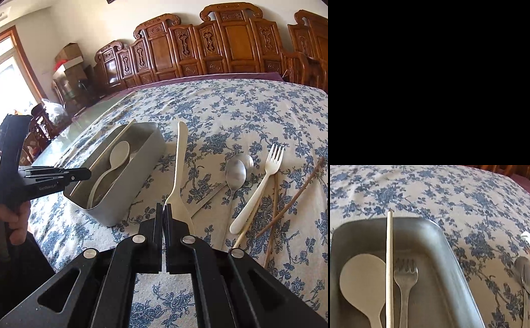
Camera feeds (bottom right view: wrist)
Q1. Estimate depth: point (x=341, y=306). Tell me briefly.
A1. Around 16.7 centimetres.

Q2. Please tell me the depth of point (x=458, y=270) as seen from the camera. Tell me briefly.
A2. Approximately 17.8 centimetres.

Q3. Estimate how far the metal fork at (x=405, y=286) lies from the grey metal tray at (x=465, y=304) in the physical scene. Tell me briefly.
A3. ~6.6 centimetres

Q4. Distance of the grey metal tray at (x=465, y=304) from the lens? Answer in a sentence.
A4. It's roughly 16.7 centimetres from the lens.

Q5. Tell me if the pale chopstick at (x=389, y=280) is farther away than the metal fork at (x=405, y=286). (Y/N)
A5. N.

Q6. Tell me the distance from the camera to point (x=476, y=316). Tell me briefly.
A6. Approximately 14.6 centimetres.

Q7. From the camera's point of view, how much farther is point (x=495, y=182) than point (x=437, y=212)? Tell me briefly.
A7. Roughly 26.2 centimetres.

